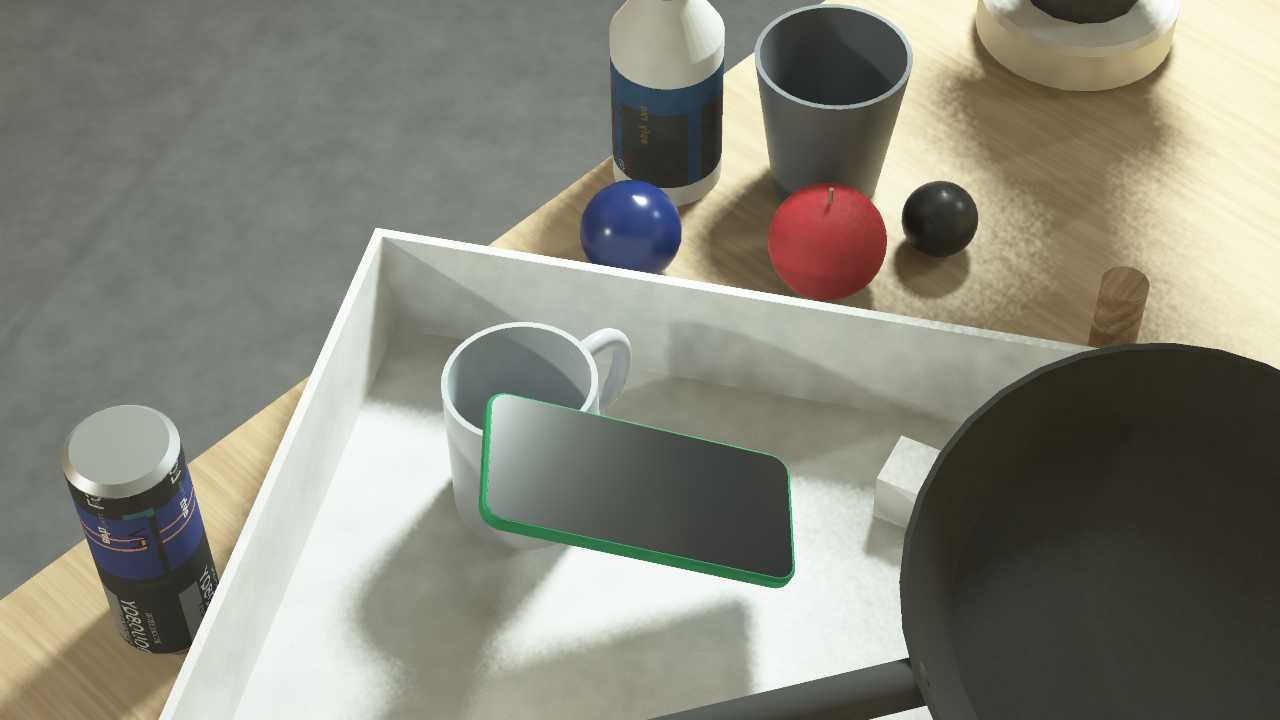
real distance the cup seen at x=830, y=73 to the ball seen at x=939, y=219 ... 4.6 in
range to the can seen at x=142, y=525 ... 38.5 in
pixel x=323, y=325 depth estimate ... 94.1 in
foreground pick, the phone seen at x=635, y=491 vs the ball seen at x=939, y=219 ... the phone
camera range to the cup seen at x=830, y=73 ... 49.3 in
